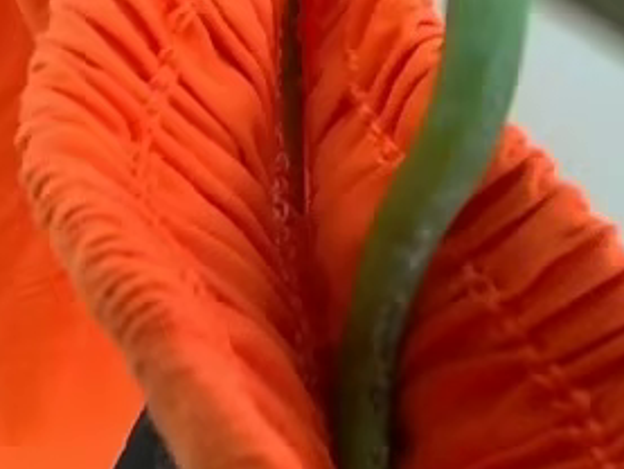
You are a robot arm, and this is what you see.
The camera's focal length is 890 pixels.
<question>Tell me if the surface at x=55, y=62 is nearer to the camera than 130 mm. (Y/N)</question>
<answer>Y</answer>
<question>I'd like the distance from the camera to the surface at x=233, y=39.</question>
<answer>86 mm</answer>
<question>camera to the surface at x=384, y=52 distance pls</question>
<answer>86 mm</answer>
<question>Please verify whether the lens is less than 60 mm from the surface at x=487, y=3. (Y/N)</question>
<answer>N</answer>
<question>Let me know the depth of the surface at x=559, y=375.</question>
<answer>80 mm</answer>
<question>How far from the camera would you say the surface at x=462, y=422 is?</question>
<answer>81 mm</answer>
